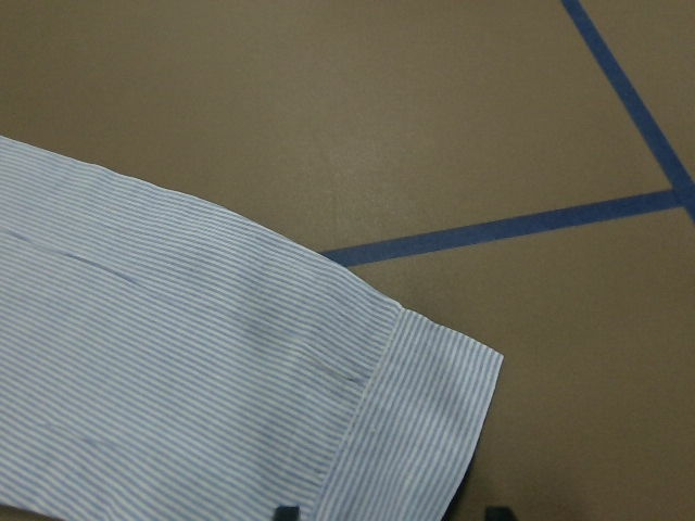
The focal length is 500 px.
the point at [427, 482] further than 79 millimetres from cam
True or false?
True.
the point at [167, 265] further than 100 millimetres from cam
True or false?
True.
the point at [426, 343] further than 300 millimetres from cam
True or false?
False.
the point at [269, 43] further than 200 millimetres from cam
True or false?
True.
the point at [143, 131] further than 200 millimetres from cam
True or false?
True.
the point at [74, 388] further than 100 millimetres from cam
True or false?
True.
